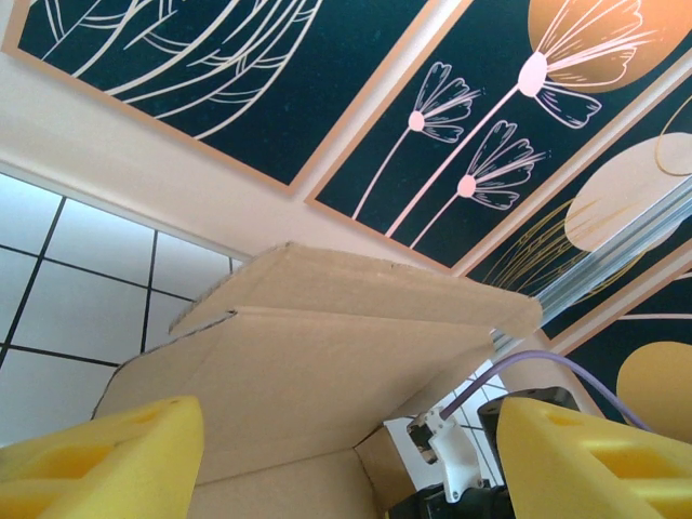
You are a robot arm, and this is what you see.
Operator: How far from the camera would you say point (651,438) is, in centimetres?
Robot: It's about 7.1 centimetres away.
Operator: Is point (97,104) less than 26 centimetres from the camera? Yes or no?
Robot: No
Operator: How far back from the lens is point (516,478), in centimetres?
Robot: Roughly 8.6 centimetres from the viewpoint.
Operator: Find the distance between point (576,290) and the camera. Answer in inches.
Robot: Looks like 33.9 inches.
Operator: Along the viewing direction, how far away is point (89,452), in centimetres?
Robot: I'd say 7.2 centimetres.
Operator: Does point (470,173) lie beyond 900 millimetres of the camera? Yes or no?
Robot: No
